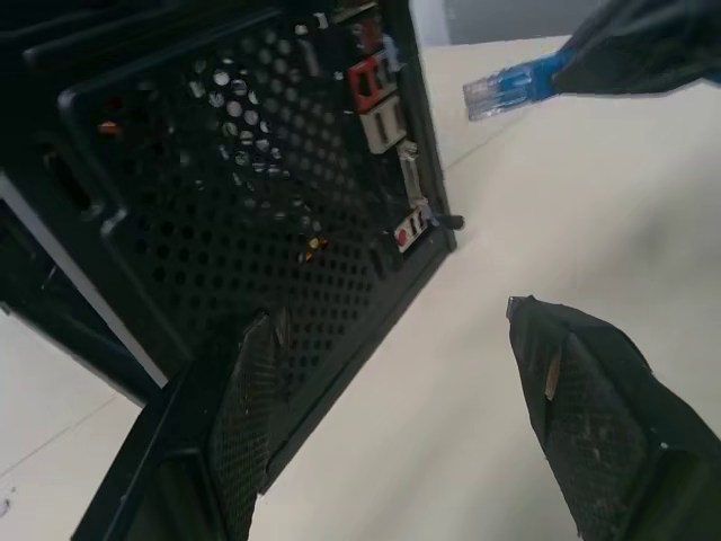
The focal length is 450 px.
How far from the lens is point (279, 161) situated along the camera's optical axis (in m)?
0.166

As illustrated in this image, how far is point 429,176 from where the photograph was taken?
0.830ft

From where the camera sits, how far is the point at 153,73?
12.4 centimetres

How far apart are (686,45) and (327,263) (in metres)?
0.141

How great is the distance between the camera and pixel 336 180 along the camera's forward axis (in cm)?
19.3

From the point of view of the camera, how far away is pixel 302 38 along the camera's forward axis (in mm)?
165

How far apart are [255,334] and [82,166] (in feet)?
0.235

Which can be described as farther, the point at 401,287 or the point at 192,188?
the point at 401,287

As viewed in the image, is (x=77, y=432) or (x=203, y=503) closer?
(x=203, y=503)

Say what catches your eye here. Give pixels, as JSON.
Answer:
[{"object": "mesh vent", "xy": [258, 193]}]

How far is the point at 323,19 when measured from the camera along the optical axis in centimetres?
17.2

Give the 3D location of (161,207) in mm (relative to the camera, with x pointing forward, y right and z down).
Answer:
(133, -60, -19)

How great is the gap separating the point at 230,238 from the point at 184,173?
0.027m

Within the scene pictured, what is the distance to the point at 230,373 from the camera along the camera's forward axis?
71mm

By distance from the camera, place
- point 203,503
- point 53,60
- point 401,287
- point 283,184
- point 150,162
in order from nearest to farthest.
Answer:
point 203,503
point 53,60
point 150,162
point 283,184
point 401,287

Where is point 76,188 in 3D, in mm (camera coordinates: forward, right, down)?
(115, -75, -22)

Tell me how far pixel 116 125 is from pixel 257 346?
0.257 feet

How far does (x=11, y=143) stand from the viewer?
103mm
